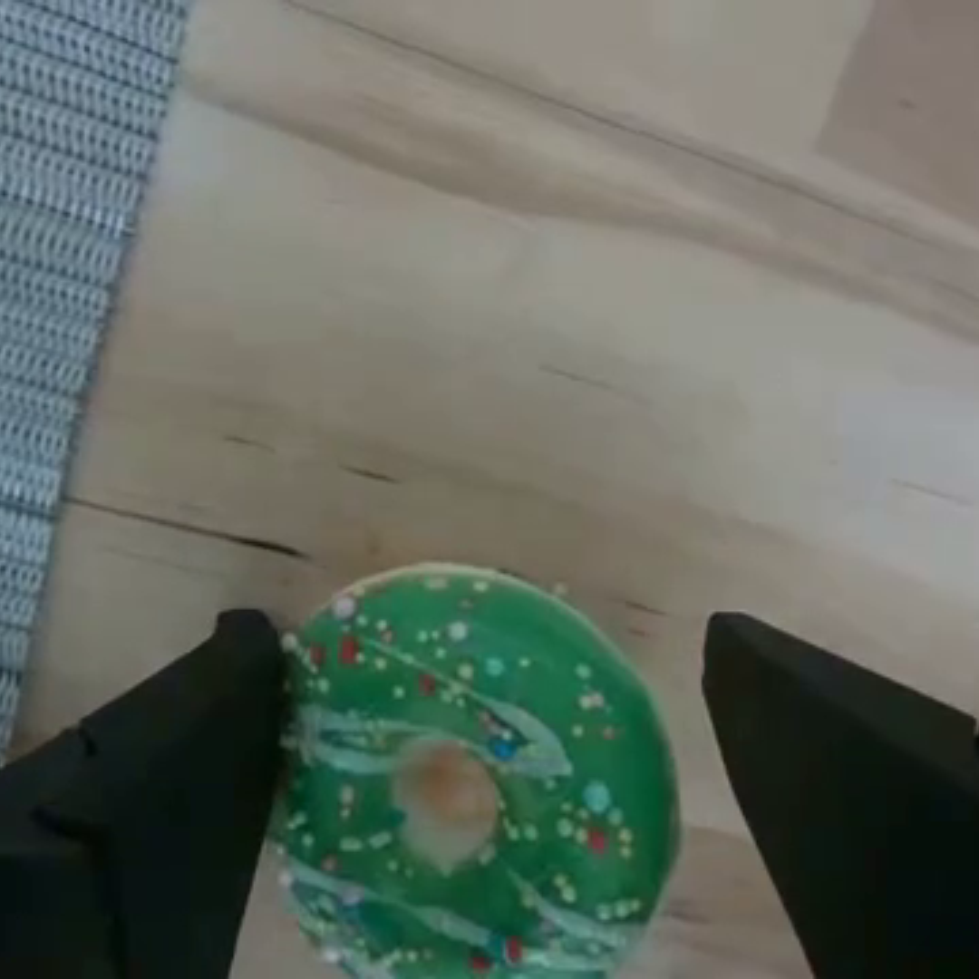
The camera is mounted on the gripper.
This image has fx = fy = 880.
The tiny green donut at (x=477, y=806) is located 1.9 cm from the end effector's fingertips.
